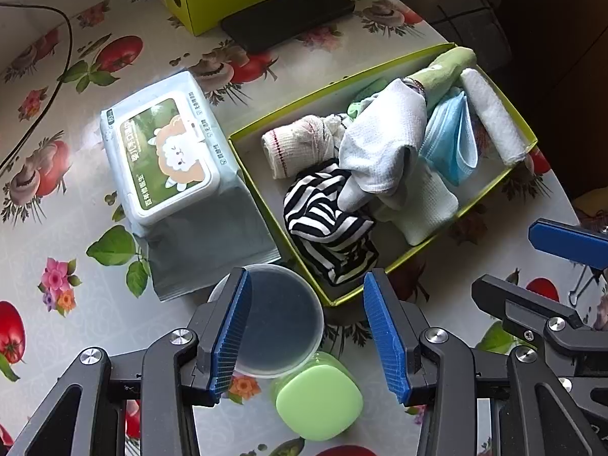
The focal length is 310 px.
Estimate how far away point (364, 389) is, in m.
0.213
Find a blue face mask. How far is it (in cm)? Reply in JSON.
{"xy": [449, 146], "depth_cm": 23.5}
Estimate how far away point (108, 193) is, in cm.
25.1
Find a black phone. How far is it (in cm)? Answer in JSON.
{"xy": [285, 15], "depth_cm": 33.5}
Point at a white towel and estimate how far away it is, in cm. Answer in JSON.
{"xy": [483, 98], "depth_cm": 25.1}
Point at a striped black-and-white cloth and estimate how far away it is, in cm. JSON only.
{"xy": [331, 237], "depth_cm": 19.2}
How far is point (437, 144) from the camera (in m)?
0.229
